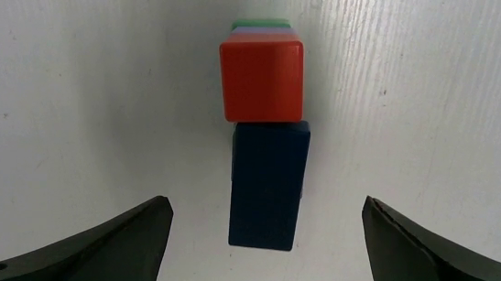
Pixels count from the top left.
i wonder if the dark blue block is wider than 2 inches No.
